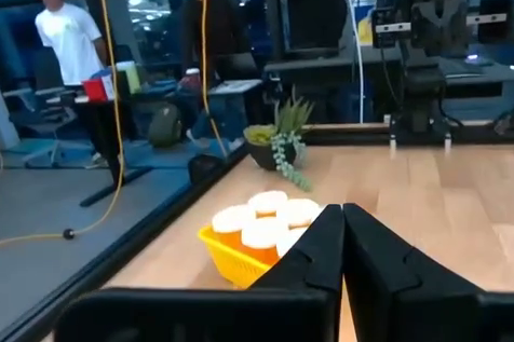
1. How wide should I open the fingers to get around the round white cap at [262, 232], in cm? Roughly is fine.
4 centimeters or so.
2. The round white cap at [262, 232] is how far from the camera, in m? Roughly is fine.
About 0.33 meters from the camera.
